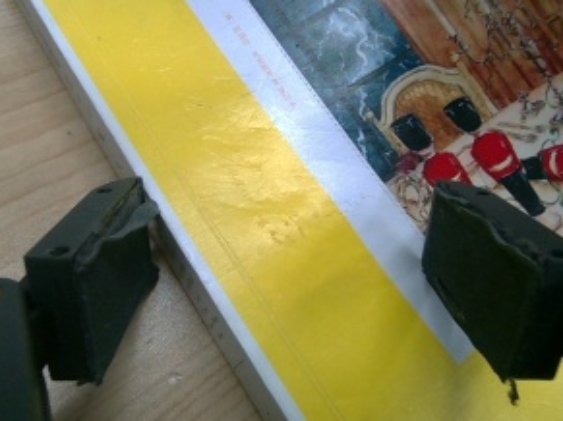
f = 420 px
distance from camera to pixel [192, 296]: 0.10 metres
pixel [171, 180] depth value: 0.10 metres
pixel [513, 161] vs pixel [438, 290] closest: Pixel [438, 290]
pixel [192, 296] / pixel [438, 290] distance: 0.06 metres
